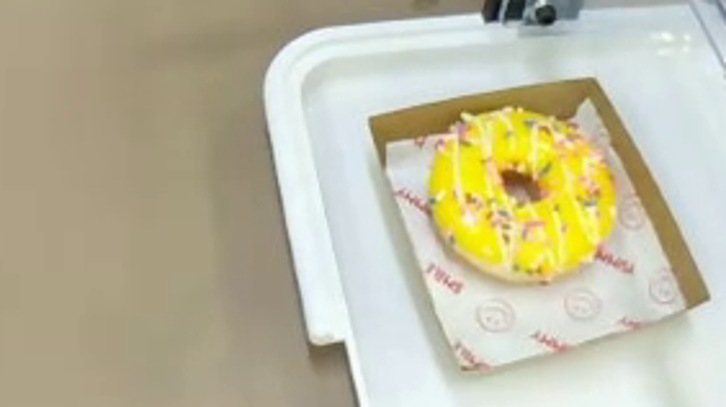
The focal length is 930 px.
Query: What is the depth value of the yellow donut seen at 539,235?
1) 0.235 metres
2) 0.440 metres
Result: 2)
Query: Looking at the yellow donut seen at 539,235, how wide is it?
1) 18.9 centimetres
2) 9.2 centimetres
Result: 2)
